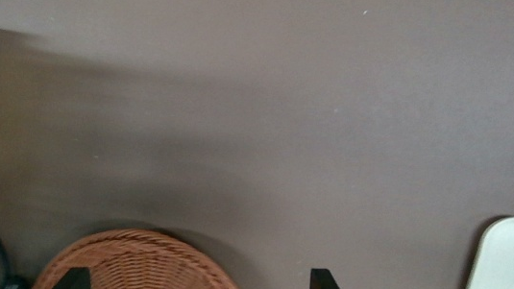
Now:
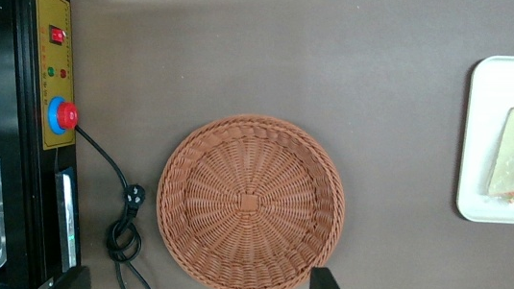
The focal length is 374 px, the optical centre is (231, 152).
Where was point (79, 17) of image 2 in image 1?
out of view
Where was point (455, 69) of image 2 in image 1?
[460, 222]
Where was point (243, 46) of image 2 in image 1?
[176, 133]
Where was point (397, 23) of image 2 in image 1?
[386, 143]
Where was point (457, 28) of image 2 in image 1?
[472, 166]
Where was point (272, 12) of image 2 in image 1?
[220, 96]
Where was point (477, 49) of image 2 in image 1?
[495, 201]
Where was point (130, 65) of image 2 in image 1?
[37, 129]
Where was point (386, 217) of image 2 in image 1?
out of view
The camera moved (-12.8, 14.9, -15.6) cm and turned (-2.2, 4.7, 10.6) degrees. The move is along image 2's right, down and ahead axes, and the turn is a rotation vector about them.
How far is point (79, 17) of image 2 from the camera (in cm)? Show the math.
Match in image 1: out of view, so can't triangulate
Estimated depth ~ 61.6 cm
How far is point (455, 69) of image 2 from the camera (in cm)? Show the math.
Match in image 1: (460, 222)
Lens distortion: small
Without the rotation = (460, 222) rotated by (2.2, -4.7, -10.6) degrees = (426, 166)
Parallax in y = 166 - 69 = 97 px
Pixels from centre = 166 - 152 = 14 px
Depth = (focal length * move down - pixels from centre * move ahead) / parallax = (374 * 14.9 - 14 * (-15.6)) / 97 = (5572.6 - (-218.4)) / 97 = 5791 / 97 = 59.7 cm
